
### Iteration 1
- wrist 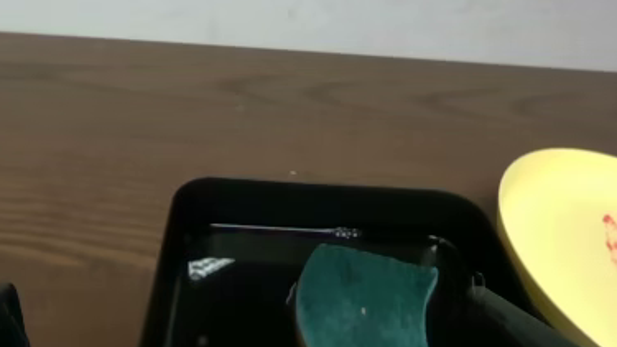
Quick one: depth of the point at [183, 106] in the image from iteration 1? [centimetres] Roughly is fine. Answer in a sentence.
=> I'd say 48 centimetres.

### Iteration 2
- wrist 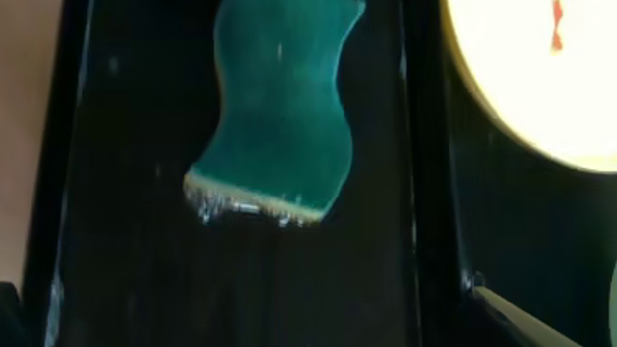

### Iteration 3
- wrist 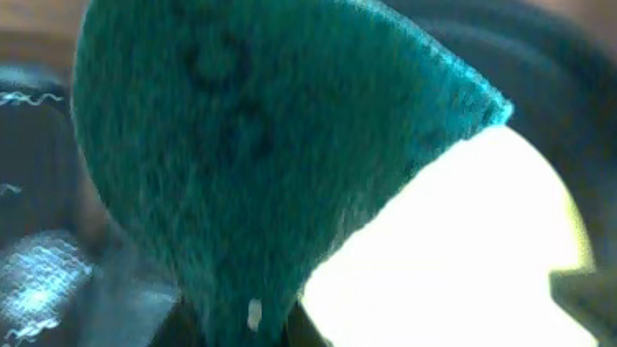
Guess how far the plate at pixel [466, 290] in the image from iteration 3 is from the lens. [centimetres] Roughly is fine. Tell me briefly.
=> 30 centimetres or so.
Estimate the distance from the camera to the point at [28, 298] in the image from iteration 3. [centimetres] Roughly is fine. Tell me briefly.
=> Maybe 22 centimetres.
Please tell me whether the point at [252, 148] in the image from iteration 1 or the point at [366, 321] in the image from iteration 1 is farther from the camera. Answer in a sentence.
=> That would be the point at [252, 148] in the image from iteration 1.
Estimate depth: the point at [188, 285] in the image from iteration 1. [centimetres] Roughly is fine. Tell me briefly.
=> Around 31 centimetres.
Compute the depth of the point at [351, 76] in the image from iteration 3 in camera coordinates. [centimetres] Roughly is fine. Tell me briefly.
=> Looks like 8 centimetres.
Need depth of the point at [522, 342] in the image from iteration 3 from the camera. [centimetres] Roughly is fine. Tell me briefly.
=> About 31 centimetres from the camera.
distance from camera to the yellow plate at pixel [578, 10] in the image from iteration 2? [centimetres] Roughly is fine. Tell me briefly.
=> Around 33 centimetres.
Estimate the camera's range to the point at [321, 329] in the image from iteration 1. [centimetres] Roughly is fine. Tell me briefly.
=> About 27 centimetres from the camera.
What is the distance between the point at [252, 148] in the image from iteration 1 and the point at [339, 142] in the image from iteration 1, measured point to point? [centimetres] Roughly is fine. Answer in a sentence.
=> I get 8 centimetres.
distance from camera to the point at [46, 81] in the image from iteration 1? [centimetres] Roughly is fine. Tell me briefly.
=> 49 centimetres.
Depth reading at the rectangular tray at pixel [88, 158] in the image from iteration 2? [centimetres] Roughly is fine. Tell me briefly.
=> About 25 centimetres.
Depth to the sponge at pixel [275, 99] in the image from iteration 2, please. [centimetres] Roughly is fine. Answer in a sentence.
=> The camera is 25 centimetres from the sponge at pixel [275, 99] in the image from iteration 2.
